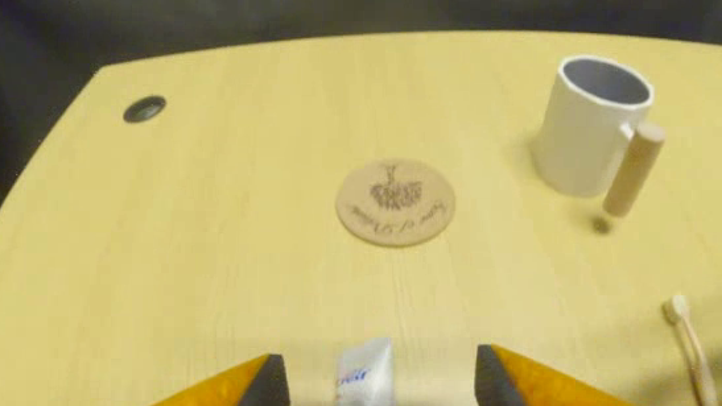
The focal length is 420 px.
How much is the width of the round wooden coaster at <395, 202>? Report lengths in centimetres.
About 9.4 centimetres.

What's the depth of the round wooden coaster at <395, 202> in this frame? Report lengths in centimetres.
That's 33.3 centimetres.

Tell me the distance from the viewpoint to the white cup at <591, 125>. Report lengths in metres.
Somewhere near 0.288 metres.

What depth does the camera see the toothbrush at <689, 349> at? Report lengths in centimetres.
Around 21.7 centimetres.

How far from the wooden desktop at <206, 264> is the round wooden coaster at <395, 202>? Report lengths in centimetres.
Straight line: 15.7 centimetres.

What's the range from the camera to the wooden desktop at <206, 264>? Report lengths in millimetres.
It's 296 millimetres away.

